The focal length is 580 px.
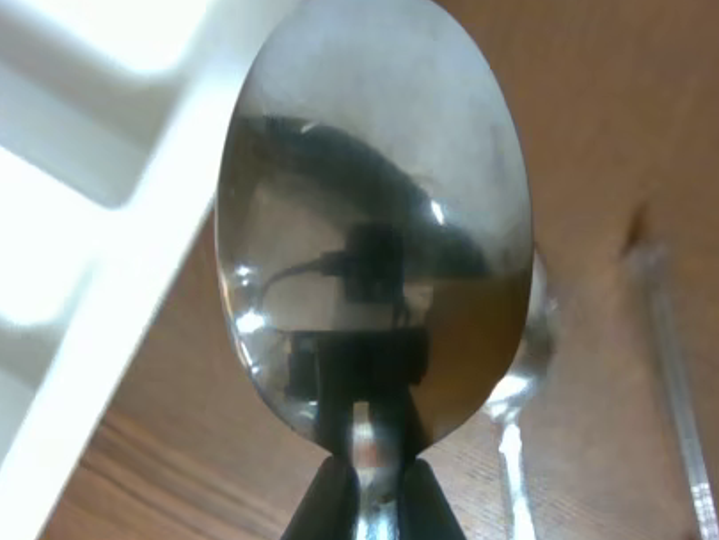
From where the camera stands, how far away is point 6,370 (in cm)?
22.6

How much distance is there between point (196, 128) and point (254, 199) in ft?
0.256

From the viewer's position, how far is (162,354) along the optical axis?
223mm

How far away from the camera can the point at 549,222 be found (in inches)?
7.99

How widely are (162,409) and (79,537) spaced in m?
0.069

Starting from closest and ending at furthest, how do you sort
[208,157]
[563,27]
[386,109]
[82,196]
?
[386,109]
[208,157]
[563,27]
[82,196]

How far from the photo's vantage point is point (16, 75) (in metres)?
0.209

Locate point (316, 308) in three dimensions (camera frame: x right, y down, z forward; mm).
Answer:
(-6, 6, 89)

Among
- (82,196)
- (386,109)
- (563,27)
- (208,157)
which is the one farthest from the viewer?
(82,196)

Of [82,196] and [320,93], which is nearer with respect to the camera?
[320,93]

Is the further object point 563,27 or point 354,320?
point 563,27

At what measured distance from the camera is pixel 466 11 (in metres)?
0.195

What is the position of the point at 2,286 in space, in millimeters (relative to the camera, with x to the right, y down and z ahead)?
(-137, 6, 222)

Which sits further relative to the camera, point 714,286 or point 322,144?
point 714,286

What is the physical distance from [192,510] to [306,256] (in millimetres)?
183

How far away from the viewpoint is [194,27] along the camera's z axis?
20.1 centimetres

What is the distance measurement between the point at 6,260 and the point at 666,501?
0.267 metres

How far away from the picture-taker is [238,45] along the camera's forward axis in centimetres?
15.5

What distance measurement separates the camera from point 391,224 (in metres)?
0.087

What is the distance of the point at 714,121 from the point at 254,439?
7.94 inches

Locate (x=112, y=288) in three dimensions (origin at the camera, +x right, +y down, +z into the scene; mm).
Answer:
(-71, 5, 167)

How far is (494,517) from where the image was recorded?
0.723ft

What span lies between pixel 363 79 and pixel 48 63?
169 mm
